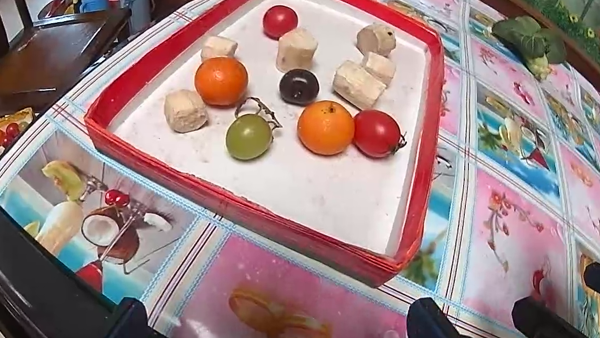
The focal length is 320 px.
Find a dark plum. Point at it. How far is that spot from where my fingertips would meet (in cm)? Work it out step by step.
Where the fingertips would meet: at (275, 292), depth: about 13.1 cm
Dark plum: at (299, 87), depth: about 20.7 cm
Ahead = object depth - fingertip depth = 20.7 - 13.1 = 7.6 cm
Right of the fingertips: about 1.6 cm
Down from the fingertips: about -11.6 cm
Total distance = sqrt(ahead^2 + right^2 + down^2) = sqrt(7.6^2 + 1.6^2 + (-11.6)^2) = 14.0 cm
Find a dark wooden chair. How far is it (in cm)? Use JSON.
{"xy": [33, 55], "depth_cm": 60.1}
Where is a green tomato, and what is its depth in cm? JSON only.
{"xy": [247, 136], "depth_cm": 17.7}
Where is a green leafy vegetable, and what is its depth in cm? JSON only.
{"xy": [529, 41], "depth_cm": 34.7}
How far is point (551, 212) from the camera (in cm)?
22.3
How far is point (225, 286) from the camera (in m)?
0.156
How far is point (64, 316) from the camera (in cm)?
12.5
